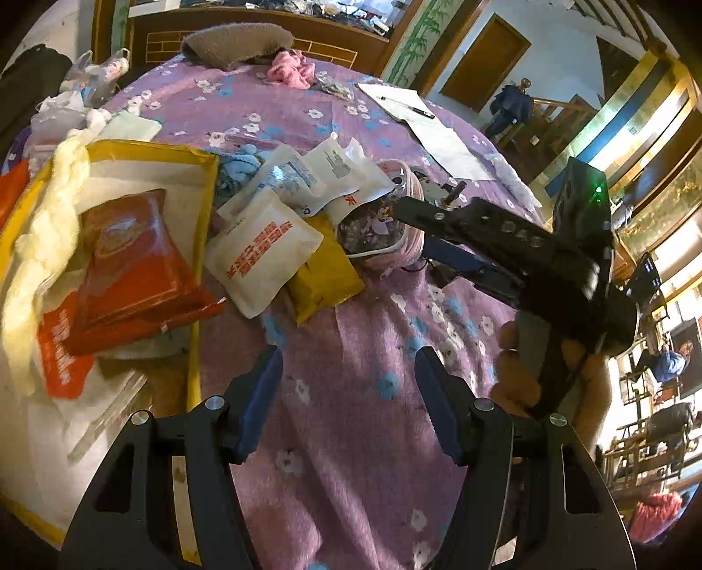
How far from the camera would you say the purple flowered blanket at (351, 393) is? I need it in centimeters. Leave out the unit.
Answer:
17.9
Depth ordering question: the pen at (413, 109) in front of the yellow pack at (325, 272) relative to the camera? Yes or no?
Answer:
No
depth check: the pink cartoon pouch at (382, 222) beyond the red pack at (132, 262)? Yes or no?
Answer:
Yes
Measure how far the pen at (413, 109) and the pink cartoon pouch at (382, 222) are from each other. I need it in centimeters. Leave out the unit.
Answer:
47.9
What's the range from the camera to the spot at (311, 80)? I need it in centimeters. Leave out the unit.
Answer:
40.6
